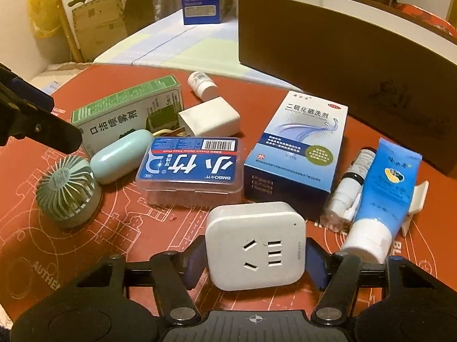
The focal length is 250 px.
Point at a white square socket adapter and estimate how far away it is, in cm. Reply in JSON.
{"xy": [255, 242], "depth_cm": 12.3}
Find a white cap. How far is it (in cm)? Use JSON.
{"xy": [368, 241], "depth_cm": 12.9}
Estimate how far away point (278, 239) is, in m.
0.12
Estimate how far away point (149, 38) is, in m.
0.46
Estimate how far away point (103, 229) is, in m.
0.18
